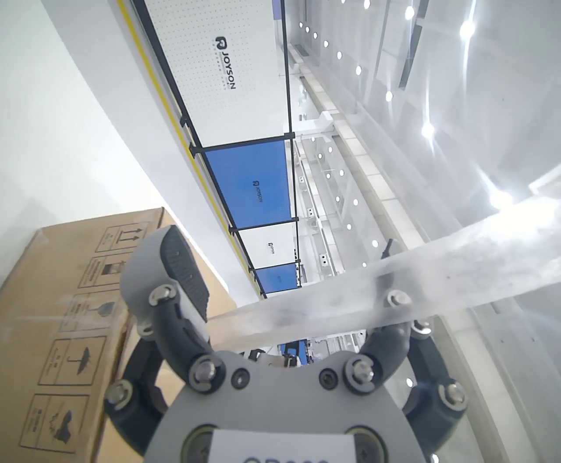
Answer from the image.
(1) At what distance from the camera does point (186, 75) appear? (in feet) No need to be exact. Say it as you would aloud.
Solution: six feet
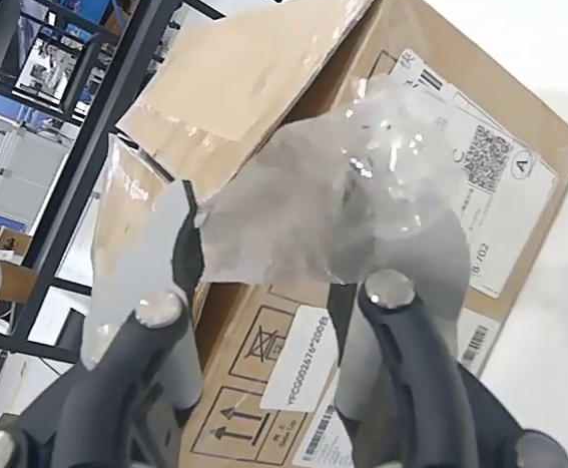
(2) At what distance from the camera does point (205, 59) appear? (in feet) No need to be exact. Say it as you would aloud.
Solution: one foot
